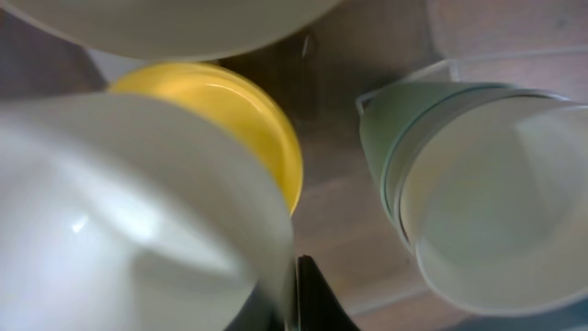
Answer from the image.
From where the picture was taken, pixel (303, 251) is about 0.256 m away.
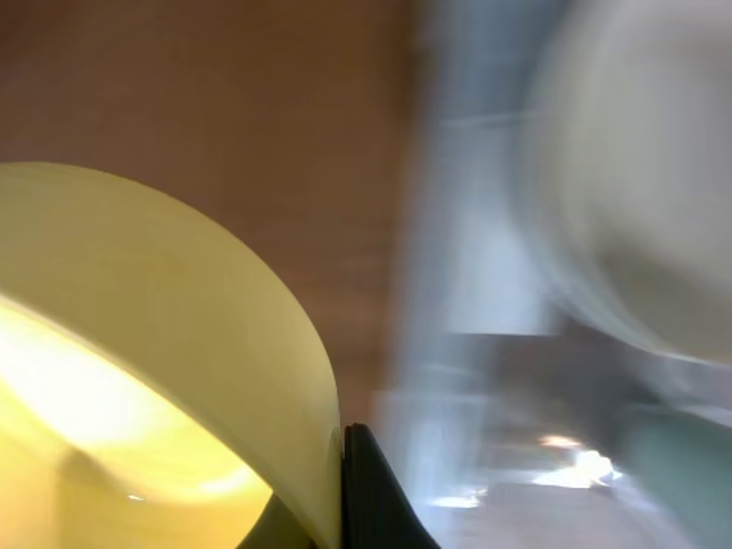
From where the picture was taken, pixel (301, 443) is about 0.071 m away.
